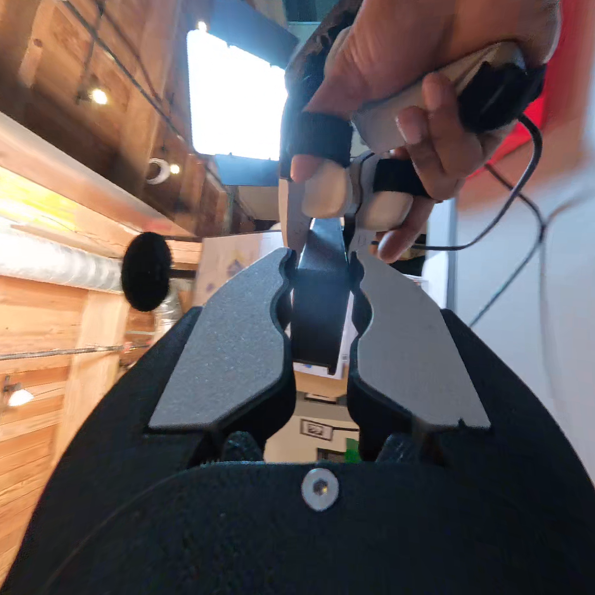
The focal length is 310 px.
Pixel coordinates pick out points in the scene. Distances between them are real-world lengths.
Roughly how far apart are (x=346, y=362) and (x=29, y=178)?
2.346 metres

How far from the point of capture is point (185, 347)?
8.4cm

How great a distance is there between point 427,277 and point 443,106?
54.6cm

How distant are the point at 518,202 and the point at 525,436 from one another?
319 millimetres

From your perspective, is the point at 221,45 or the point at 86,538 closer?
the point at 86,538

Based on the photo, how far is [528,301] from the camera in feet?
0.882

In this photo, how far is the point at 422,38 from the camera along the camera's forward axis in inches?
4.75

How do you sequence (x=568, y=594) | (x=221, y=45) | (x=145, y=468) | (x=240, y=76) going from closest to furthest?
(x=568, y=594) < (x=145, y=468) < (x=221, y=45) < (x=240, y=76)

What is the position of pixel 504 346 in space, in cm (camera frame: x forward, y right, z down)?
(30.9, 21.6, 5.0)

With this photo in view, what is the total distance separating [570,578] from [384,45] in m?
0.170

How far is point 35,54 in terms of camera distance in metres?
2.225

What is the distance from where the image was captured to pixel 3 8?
2.228 meters

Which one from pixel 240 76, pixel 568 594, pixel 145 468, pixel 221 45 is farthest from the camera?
pixel 240 76

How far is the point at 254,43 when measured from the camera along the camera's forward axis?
0.614 m

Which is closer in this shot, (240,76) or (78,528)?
(78,528)

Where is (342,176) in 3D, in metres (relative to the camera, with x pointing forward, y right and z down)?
(0.157, 0.025, -0.064)

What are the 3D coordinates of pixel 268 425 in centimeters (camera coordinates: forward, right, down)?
(7.6, -0.6, 2.9)

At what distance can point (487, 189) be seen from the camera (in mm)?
365

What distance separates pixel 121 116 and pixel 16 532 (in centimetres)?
392.4

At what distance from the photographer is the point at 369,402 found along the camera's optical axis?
7.1 centimetres

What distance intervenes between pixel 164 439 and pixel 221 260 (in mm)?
739

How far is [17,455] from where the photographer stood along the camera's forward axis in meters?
2.849

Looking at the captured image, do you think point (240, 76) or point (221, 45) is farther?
point (240, 76)
